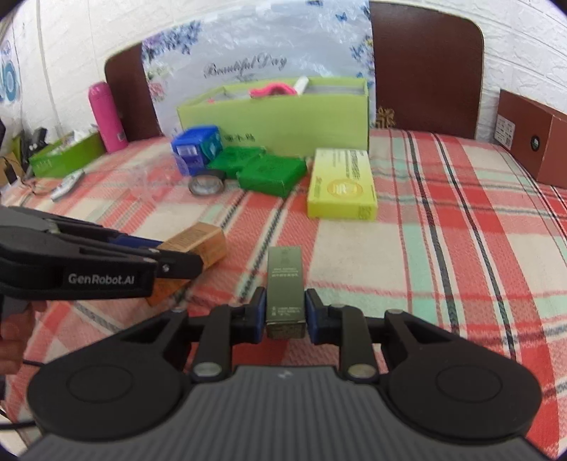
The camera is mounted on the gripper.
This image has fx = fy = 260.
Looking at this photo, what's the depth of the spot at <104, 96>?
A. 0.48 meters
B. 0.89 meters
A
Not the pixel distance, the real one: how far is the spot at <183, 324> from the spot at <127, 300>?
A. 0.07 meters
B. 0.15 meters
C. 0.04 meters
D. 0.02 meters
B
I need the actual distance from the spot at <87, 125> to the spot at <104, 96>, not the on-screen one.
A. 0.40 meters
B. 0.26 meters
B
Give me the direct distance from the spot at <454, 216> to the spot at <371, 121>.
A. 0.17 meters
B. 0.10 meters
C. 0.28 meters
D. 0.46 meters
C
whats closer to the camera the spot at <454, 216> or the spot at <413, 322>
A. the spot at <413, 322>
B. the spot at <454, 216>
A
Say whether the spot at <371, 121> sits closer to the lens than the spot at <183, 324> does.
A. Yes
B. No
B
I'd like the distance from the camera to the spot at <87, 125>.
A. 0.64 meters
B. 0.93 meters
A
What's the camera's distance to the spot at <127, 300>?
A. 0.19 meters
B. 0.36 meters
A
